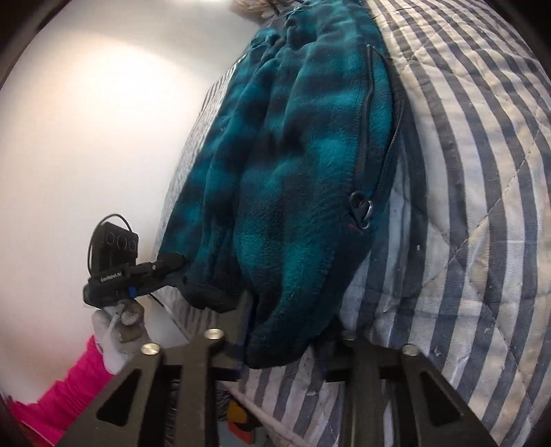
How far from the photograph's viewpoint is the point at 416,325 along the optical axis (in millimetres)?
78

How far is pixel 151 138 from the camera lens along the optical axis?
509 mm

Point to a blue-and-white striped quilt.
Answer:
(482,171)

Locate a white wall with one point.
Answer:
[86, 137]

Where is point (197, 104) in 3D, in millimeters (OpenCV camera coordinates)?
(-267, -450, 584)

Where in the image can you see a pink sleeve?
(79, 374)

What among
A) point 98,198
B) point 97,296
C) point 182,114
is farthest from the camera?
point 182,114

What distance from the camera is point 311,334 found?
88mm

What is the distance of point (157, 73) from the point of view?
1.524 ft

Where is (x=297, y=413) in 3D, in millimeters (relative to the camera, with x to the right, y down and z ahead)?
(13, 114, 103)

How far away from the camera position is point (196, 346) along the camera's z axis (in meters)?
0.07

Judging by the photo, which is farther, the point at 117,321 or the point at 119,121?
the point at 119,121

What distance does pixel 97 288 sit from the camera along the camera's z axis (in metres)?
0.17

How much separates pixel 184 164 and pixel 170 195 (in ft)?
0.30

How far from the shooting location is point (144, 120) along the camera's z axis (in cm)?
48.1

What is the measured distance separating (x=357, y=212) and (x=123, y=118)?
0.70 metres

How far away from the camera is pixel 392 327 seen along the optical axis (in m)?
0.09

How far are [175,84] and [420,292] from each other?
80.3 cm

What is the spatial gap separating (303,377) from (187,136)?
687mm

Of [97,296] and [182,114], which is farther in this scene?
[182,114]
